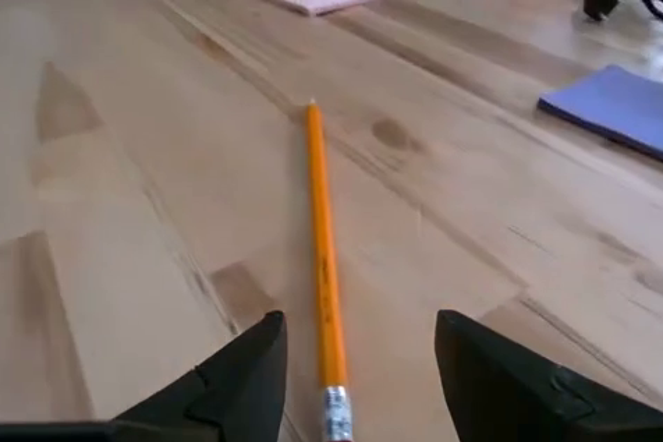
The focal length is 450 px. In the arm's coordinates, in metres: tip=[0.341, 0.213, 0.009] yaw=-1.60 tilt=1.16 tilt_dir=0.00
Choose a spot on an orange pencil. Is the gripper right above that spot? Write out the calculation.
Orange pencil: at (323, 280)
Going straight down, the gripper lands at: (368, 380)
Error right in the image ≈ -0.013 m
Error up in the image ≈ 0.036 m
Image right, in the arm's axes = (cos(yaw), sin(yaw)) = (cos(-1.60), sin(-1.60)) = (-0.029, -1.000)
Image up, in the arm's axes = (-sin(yaw), cos(yaw)) = (1.000, -0.029)
Move = error right * image right + error up * image up = -0.013 * (-0.029, -1.000) + 0.036 * (1.000, -0.029) = (0.036, 0.012) m
Goal = tip + move = (0.341, 0.213) + (0.036, 0.012) = (0.377, 0.225) m
Length of the move = sqrt(0.036^2 + 0.012^2) = 0.038 m
Lined up (within 0.02 m)? 0.038 >= 0.02, so no
